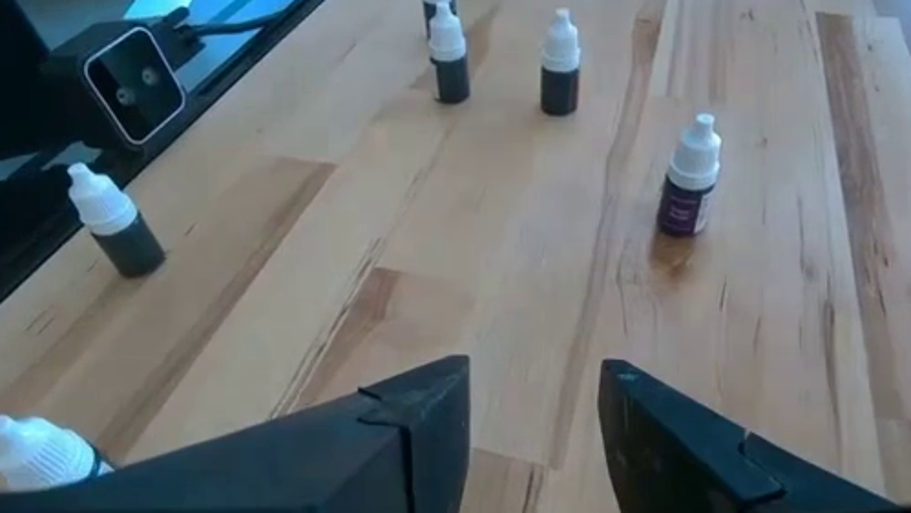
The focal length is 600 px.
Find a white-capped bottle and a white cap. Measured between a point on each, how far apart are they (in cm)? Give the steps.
White-capped bottle: at (42, 455), depth ~ 14.2 cm
White cap: at (106, 209), depth ~ 21.5 cm
Gap in the image plane ~ 7.5 cm
Depth gap = 21.5 - 14.2 = 7.3 cm
Total distance = sqrt(gap in the image plane**2 + depth gap**2) = sqrt(7.5**2 + 7.3**2) = 10.5 cm
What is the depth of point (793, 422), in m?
0.18
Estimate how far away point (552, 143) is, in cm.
28.2
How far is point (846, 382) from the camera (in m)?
0.19
